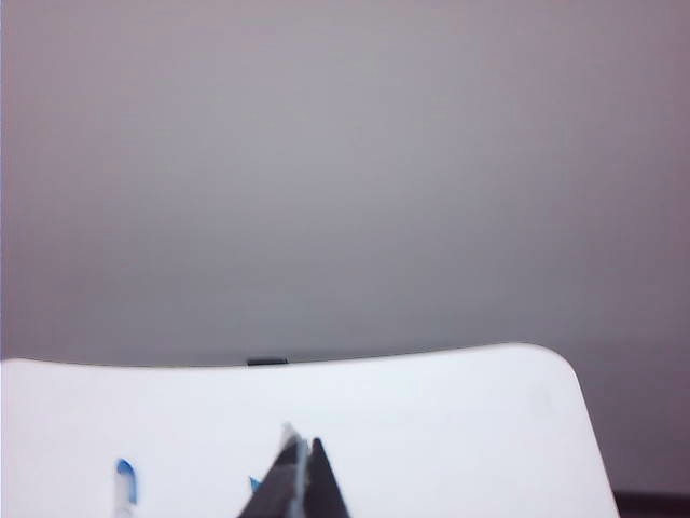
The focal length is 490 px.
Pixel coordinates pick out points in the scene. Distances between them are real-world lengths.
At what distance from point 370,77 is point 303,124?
123mm

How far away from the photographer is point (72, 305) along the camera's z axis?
1.035 m

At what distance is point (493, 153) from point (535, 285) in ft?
0.763

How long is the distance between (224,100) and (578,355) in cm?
71.5

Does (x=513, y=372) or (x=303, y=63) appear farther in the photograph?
(x=303, y=63)

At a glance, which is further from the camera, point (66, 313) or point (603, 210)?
point (66, 313)

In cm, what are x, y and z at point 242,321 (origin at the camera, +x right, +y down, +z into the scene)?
(-21.4, 12.4, 96.0)

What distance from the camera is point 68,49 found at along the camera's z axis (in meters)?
0.758

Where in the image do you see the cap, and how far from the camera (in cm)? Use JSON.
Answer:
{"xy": [125, 484], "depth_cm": 43.1}

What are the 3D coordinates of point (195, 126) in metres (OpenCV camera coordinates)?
(-0.246, -0.207, 0.779)

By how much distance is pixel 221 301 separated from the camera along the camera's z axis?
94.8 cm

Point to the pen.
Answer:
(254, 485)

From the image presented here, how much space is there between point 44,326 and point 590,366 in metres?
1.112

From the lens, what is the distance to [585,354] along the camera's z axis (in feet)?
2.749

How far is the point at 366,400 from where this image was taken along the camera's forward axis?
1.541 ft

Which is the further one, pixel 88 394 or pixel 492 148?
pixel 492 148

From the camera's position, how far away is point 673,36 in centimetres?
59.6

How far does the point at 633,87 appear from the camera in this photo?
24.99 inches

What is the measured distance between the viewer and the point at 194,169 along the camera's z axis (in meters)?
0.818
